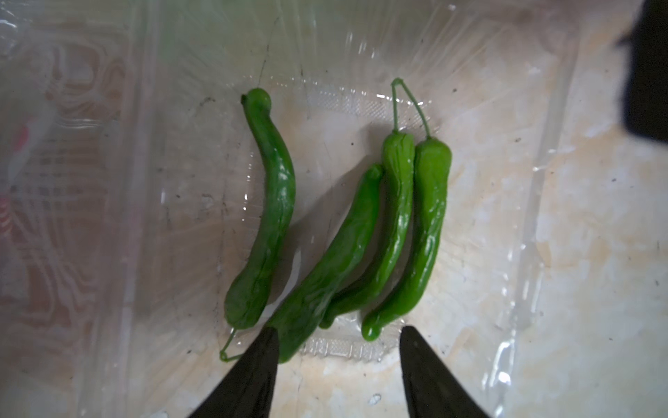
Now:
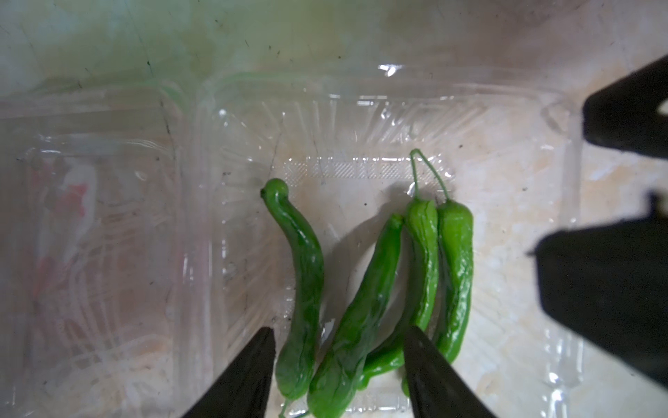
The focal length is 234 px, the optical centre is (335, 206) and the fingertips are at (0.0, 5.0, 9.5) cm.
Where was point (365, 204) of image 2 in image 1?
[351, 144]
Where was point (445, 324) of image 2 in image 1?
[411, 265]
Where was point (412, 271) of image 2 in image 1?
[386, 211]
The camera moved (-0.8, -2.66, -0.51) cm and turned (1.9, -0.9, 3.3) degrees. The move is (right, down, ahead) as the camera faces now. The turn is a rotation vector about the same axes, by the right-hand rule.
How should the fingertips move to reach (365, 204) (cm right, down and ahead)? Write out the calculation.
In image 1: (351, 144)
Lens distortion: small
Without the rotation = (351, 144) rotated by (-1.9, 0.9, -3.3) degrees = (351, 151)
Parallax in y = 151 - 204 = -53 px
Pixels from centre = 151 - 206 = -55 px
Depth = (focal length * move down - pixels from centre * move ahead) / parallax = (234 * (-2.66) - (-55) * (-0.51)) / (-53) = (-622.44 - 28.05) / (-53) = -650.49 / (-53) = 12.3 cm
Right of the camera = (x - centre x) * depth / focal length = (365 - 335) * 12.3 / 234 = 1.6 cm
Down from the camera = (y - centre y) * depth / focal length = (204 - 206) * 12.3 / 234 = -0.1 cm
Offset = (right, down, depth) - fingertips = (1.6, -0.1, 12.3) - (0.0, 5.0, 9.5) = (1.6, -5.1, 2.8) cm
Between the fingers? no
